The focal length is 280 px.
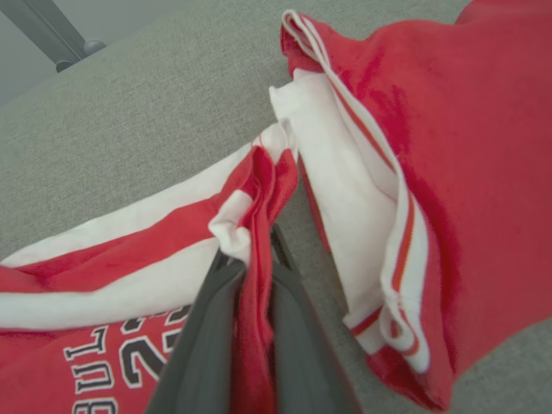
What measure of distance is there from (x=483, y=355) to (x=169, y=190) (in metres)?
0.152

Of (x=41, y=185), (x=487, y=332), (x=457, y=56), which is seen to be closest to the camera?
(x=487, y=332)

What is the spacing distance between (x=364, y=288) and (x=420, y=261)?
23mm

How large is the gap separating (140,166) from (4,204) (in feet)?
0.351

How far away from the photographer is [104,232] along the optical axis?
0.146m

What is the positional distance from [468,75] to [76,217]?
0.219 m

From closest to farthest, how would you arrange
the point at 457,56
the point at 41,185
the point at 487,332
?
1. the point at 487,332
2. the point at 457,56
3. the point at 41,185

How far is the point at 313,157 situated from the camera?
0.420 feet

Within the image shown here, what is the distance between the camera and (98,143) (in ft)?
0.607

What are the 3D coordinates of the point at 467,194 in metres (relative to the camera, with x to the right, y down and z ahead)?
(0.069, -0.005, 0.110)

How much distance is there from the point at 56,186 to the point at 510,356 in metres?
0.258

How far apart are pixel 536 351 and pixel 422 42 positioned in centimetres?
14.3

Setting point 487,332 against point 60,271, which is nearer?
point 487,332

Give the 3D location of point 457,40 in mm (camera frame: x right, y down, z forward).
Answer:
(84, -77, 138)

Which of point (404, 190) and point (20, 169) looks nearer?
point (404, 190)

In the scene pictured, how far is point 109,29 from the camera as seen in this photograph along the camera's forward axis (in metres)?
0.468

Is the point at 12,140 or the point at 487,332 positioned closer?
the point at 487,332

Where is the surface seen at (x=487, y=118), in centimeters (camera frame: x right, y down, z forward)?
(8.3, -3.5, 12.0)

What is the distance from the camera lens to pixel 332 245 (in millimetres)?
118

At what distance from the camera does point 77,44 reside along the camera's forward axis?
0.463 m

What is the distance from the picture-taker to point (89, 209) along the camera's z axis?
0.163 meters

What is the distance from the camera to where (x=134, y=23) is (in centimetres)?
47.8

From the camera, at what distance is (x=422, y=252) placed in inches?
3.98
